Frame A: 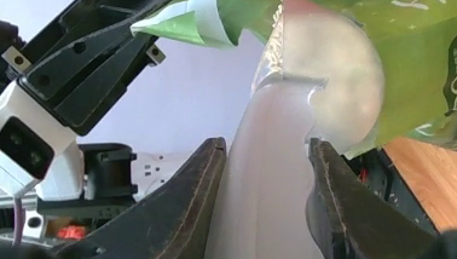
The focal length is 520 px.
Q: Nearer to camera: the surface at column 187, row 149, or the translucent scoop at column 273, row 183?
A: translucent scoop at column 273, row 183
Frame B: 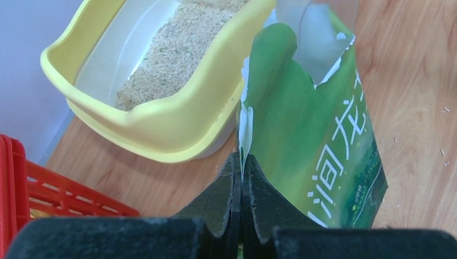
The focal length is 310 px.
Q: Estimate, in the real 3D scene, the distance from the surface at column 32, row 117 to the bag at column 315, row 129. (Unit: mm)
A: 541
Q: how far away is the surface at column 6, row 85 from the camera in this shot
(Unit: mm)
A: 508
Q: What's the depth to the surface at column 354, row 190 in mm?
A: 236
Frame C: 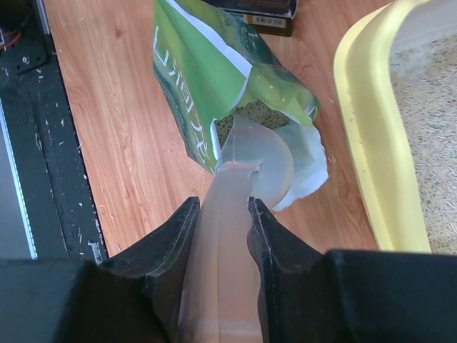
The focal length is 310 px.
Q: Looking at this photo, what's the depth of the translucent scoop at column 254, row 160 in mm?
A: 173
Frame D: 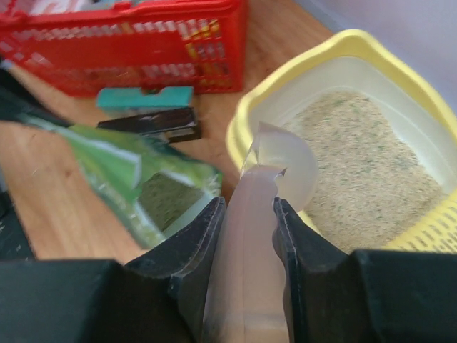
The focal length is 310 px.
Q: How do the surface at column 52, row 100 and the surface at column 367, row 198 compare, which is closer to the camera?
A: surface at column 367, row 198
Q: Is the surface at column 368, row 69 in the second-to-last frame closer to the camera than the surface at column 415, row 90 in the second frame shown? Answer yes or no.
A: Yes
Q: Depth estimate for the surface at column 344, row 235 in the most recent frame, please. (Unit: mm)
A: 460
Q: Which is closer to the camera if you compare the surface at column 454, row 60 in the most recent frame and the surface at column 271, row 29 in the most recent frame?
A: surface at column 454, row 60 in the most recent frame
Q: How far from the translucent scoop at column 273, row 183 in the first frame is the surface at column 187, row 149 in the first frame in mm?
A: 994
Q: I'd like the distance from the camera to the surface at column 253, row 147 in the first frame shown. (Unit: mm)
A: 134
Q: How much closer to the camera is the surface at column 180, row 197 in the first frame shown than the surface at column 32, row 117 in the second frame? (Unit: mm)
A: 464
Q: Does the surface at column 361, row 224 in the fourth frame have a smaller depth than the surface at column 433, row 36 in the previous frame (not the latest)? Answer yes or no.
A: No
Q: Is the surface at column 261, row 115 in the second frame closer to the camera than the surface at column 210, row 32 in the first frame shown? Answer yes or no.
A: Yes
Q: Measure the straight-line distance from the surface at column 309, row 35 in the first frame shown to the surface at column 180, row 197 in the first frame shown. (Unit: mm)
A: 92
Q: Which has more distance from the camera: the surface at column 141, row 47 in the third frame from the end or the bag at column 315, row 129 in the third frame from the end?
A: surface at column 141, row 47 in the third frame from the end
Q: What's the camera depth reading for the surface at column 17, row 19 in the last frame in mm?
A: 427
